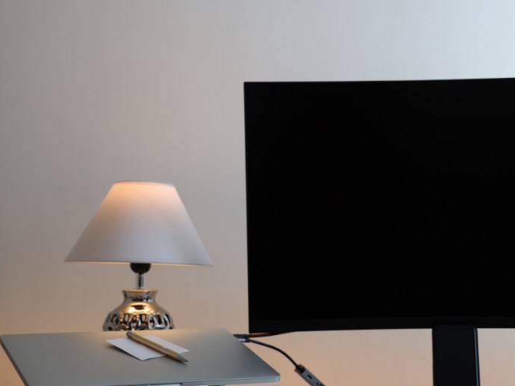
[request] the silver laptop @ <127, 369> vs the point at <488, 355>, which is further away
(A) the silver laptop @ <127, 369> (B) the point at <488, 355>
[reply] B
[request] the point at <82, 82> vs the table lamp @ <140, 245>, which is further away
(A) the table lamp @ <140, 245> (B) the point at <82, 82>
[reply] B
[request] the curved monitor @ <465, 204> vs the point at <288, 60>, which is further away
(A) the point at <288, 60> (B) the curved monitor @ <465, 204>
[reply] A
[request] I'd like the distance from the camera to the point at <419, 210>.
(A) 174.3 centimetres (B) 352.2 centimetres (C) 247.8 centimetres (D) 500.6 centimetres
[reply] A
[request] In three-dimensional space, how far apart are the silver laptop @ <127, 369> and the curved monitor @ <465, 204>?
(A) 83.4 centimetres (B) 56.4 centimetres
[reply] B
